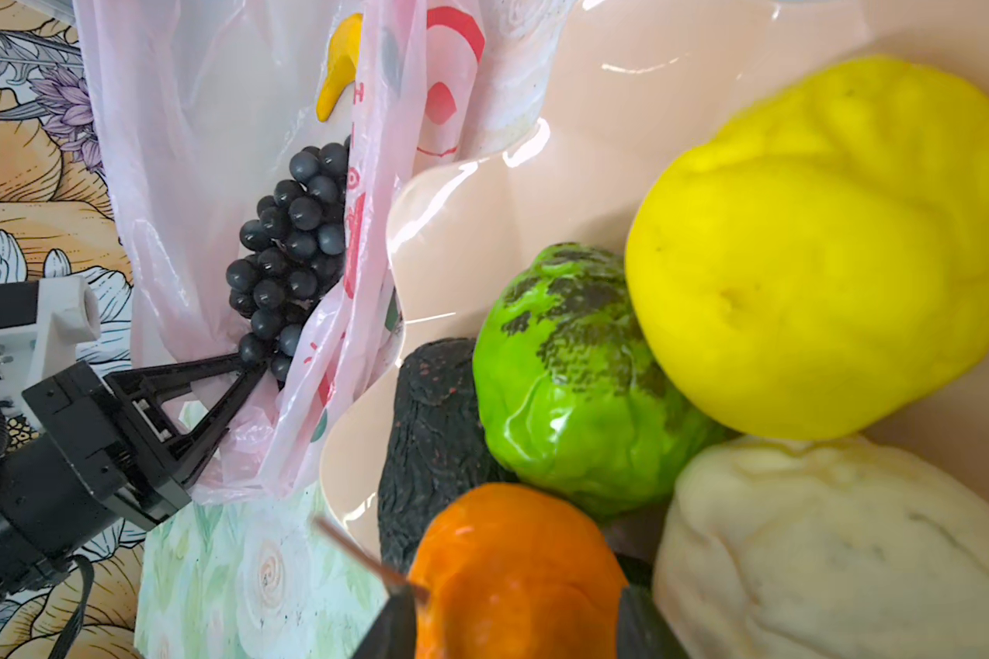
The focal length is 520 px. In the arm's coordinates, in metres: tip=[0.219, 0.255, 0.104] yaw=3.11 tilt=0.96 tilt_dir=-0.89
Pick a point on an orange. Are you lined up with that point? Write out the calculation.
Orange: pixel (517, 567)
Where the gripper would land if it went straight down: (509, 620)
Gap right in the image ≈ 0.002 m
Gap up in the image ≈ 0.008 m
Image right, in the arm's axes = (cos(yaw), sin(yaw)) = (cos(3.11), sin(3.11)) = (-1.000, 0.032)
Image up, in the arm's axes = (-sin(yaw), cos(yaw)) = (-0.032, -1.000)
Move = gap right * image right + gap up * image up = 0.002 * (-1.000, 0.032) + 0.008 * (-0.032, -1.000) = (-0.002, -0.008) m
Goal = tip + move = (0.219, 0.255) + (-0.002, -0.008) = (0.217, 0.247) m
Length of the move = sqrt((-0.002)^2 + (-0.008)^2) = 0.008 m
Lined up (within 0.02 m)? 0.008 < 0.02, so yes
